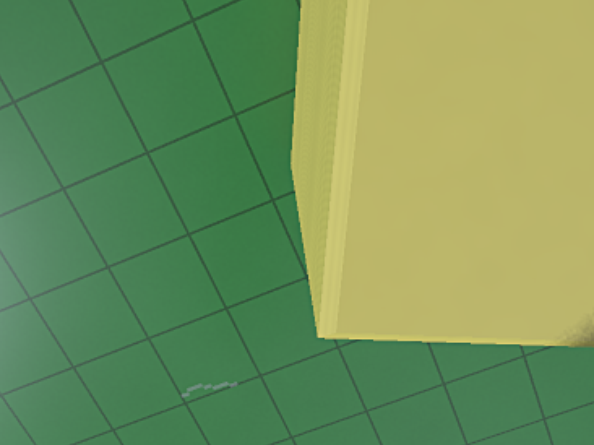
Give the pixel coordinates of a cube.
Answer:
[544, 114]

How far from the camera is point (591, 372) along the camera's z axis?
0.457 ft

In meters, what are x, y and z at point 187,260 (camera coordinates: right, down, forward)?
(-0.019, 0.007, 0.127)

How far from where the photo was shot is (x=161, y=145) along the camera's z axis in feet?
0.391

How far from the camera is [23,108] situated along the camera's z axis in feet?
0.379

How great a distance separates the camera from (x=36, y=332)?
130 millimetres

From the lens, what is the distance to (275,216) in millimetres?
125

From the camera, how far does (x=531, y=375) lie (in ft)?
0.456

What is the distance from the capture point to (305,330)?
13.3 cm

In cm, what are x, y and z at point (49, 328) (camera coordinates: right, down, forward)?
(-4.5, 1.9, 13.0)

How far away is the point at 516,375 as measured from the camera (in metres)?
0.139
